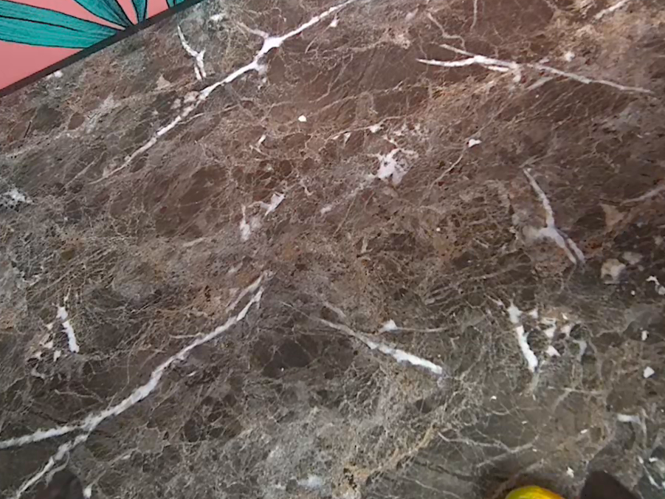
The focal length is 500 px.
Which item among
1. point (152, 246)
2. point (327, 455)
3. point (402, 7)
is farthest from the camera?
point (402, 7)

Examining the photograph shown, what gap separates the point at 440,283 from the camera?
334mm

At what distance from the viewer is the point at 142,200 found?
40.4cm

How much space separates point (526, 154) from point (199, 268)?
25.1 centimetres

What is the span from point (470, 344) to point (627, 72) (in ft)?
0.739

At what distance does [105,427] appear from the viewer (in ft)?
1.129

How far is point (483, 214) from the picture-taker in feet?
1.130

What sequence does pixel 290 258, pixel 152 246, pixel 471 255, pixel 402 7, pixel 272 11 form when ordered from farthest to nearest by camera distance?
pixel 272 11, pixel 402 7, pixel 152 246, pixel 290 258, pixel 471 255

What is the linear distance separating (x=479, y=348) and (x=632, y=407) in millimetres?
88

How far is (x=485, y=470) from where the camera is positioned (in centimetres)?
29.2

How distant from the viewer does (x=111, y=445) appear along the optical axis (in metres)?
0.338

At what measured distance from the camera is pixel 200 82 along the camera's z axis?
436 millimetres

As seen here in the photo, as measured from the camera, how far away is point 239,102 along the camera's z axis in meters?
0.420

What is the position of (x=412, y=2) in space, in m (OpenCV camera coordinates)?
(0.070, -0.203, 0.422)

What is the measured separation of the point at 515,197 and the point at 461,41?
0.138 metres

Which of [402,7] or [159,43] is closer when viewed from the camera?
[402,7]

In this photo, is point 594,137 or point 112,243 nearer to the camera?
point 594,137

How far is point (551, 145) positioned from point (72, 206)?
38.2 centimetres

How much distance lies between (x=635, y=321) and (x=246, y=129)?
0.308 m

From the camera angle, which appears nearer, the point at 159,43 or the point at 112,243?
the point at 112,243

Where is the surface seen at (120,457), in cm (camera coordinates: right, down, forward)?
(-13.9, 12.6, 33.5)

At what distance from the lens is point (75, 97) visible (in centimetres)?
46.0

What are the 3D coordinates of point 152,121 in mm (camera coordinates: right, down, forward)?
(-158, -106, 432)
